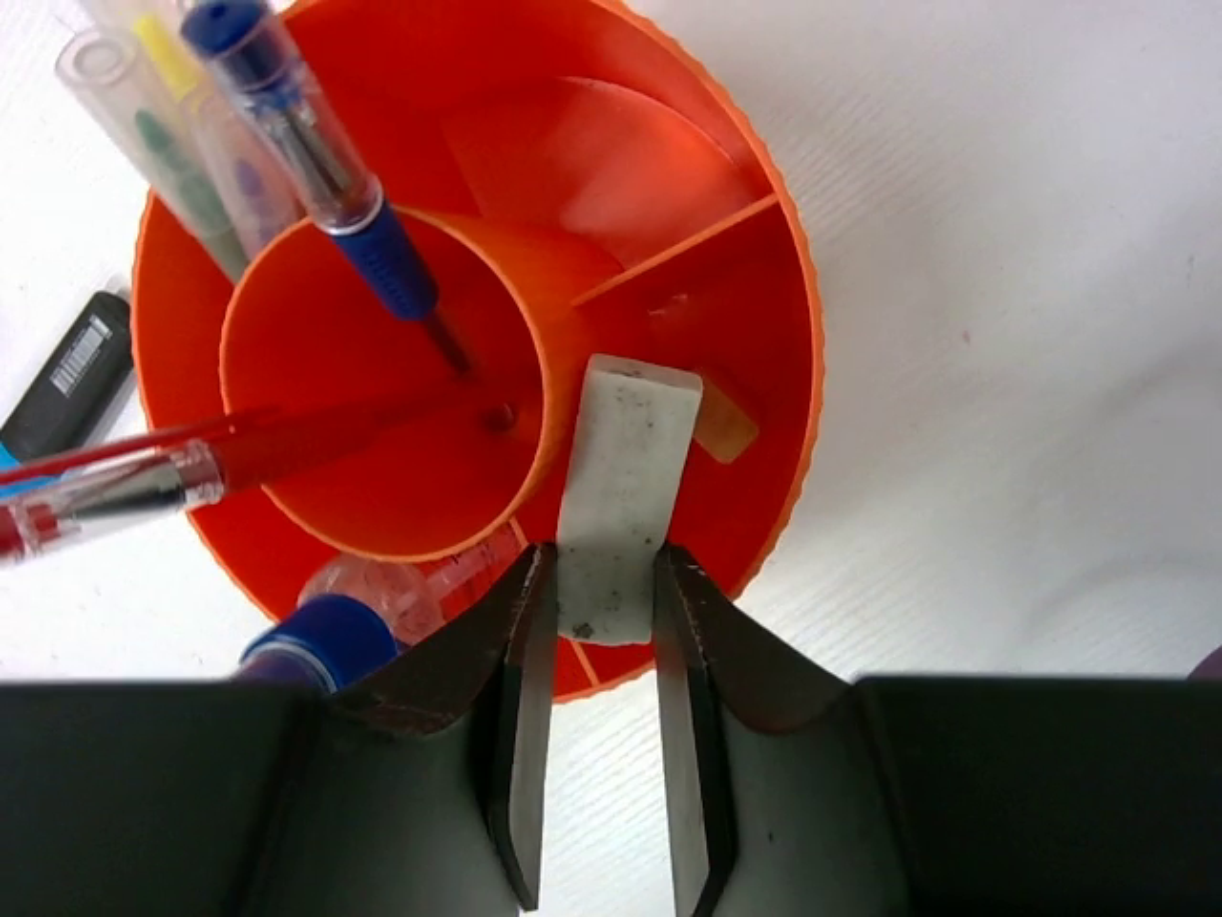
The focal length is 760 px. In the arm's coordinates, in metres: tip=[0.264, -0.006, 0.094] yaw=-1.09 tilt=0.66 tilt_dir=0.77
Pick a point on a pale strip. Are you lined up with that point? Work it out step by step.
Pale strip: pixel (724, 425)
Where the gripper would land if lowered straight down: (604, 560)
Offset right in the image ≈ 0.018 m
Offset up in the image ≈ 0.014 m
Image right, in the arm's axes = (cos(yaw), sin(yaw)) = (cos(-1.09), sin(-1.09)) = (0.462, -0.887)
Image up, in the arm's axes = (-sin(yaw), cos(yaw)) = (0.887, 0.462)
Move = offset right × image right + offset up × image up = 0.018 × (0.462, -0.887) + 0.014 × (0.887, 0.462) = (0.021, -0.009) m
Target = tip + move = (0.264, -0.006) + (0.021, -0.009) = (0.285, -0.015) m
Length of the move = √(0.021² + (-0.009)²) = 0.023 m
Lined up (within 0.02 m)? 0.023 ≥ 0.02, so no
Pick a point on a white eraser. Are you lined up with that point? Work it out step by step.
White eraser: pixel (621, 488)
Where the gripper would land if lowered straight down: (604, 560)
Offset right in the image ≈ 0.004 m
Offset up in the image ≈ 0.017 m
Image right, in the arm's axes = (cos(yaw), sin(yaw)) = (cos(-1.09), sin(-1.09)) = (0.462, -0.887)
Image up, in the arm's axes = (-sin(yaw), cos(yaw)) = (0.887, 0.462)
Move = offset right × image right + offset up × image up = 0.004 × (0.462, -0.887) + 0.017 × (0.887, 0.462) = (0.017, 0.004) m
Target = tip + move = (0.264, -0.006) + (0.017, 0.004) = (0.281, -0.002) m
Length of the move = √(0.017² + 0.004²) = 0.017 m
Lined up (within 0.02 m)? 0.017 < 0.02, so yes
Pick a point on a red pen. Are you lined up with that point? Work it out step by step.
Red pen: pixel (153, 478)
Where the gripper would land if lowered straight down: (604, 560)
Offset right in the image ≈ -0.056 m
Offset up in the image ≈ 0.027 m
Image right, in the arm's axes = (cos(yaw), sin(yaw)) = (cos(-1.09), sin(-1.09)) = (0.462, -0.887)
Image up, in the arm's axes = (-sin(yaw), cos(yaw)) = (0.887, 0.462)
Move = offset right × image right + offset up × image up = -0.056 × (0.462, -0.887) + 0.027 × (0.887, 0.462) = (-0.002, 0.062) m
Target = tip + move = (0.264, -0.006) + (-0.002, 0.062) = (0.262, 0.056) m
Length of the move = √((-0.002)² + 0.062²) = 0.062 m
Lined up (within 0.02 m)? 0.062 ≥ 0.02, so no
